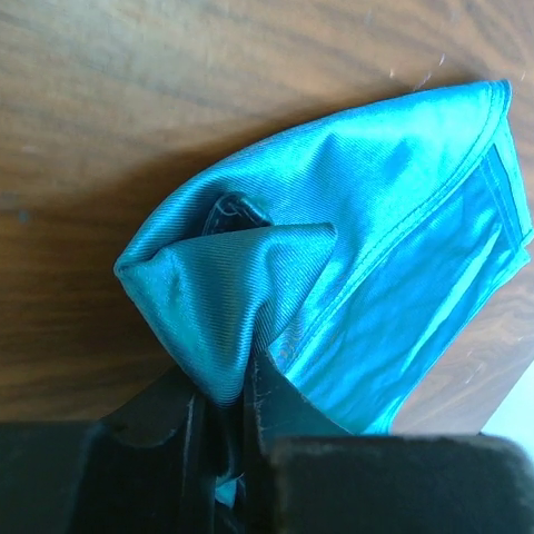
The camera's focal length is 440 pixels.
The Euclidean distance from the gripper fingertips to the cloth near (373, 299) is 8.4 centimetres.
